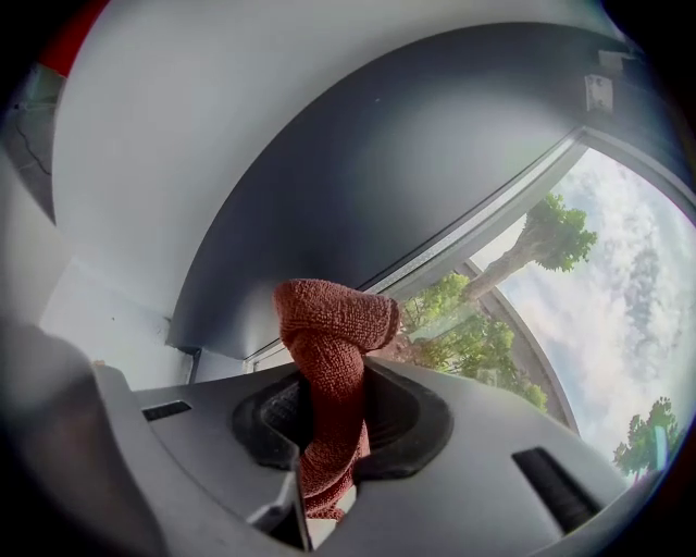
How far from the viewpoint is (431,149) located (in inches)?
3.04

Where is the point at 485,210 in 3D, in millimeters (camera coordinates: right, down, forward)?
(110, -50, 102)

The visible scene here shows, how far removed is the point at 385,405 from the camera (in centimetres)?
6.8

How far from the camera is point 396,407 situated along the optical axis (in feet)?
0.20

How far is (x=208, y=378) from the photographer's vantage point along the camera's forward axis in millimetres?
148

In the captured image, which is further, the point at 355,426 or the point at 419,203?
the point at 419,203

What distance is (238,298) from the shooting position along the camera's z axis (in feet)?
0.41

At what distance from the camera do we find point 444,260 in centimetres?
13.1

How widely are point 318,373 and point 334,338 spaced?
0.064 feet

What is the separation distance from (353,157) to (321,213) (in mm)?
37

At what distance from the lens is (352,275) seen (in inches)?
5.08

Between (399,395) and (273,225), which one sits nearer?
(399,395)

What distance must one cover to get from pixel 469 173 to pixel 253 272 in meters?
0.17

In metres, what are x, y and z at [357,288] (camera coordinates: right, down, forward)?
(0.010, 0.013, 0.138)

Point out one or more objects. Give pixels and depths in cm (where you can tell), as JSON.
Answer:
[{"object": "rust-red terry cloth", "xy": [331, 325], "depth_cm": 7.8}, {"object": "clear window glass", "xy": [567, 272]}]

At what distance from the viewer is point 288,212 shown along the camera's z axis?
9.0cm

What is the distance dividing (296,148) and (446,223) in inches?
4.32
